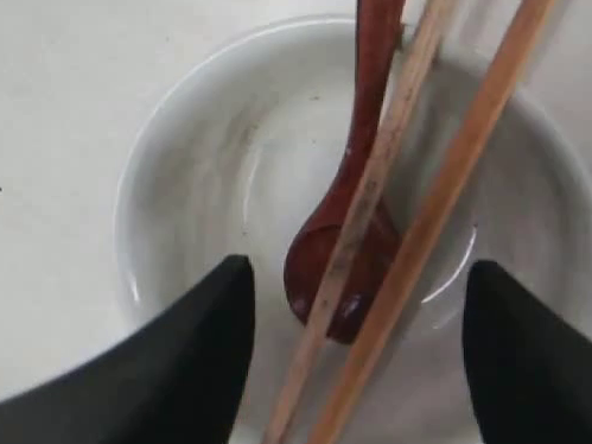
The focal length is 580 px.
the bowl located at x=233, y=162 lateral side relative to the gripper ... left
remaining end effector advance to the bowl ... 8 cm
